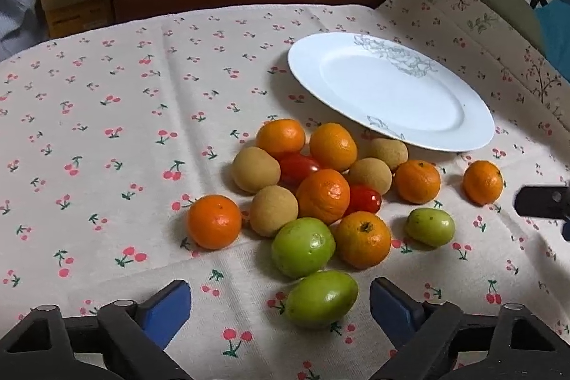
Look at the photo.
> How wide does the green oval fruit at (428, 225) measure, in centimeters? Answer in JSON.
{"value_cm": 2.2}
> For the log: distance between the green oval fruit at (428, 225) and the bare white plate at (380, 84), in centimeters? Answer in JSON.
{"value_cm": 17.4}
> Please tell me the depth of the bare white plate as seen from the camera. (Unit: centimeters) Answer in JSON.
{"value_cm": 31.8}
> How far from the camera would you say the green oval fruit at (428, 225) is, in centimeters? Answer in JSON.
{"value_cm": 19.8}
